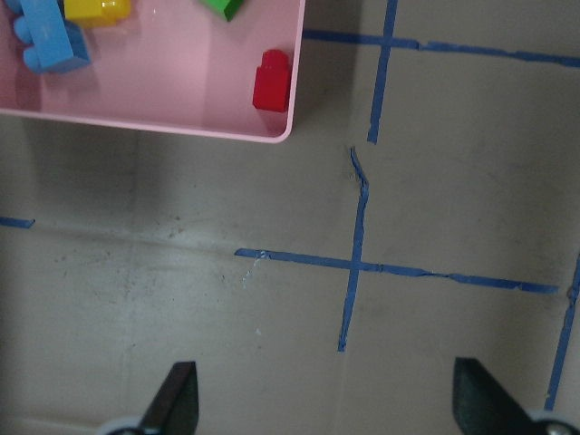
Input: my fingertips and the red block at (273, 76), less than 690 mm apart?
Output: yes
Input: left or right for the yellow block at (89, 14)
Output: left
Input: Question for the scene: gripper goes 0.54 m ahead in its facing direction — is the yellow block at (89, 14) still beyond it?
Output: no
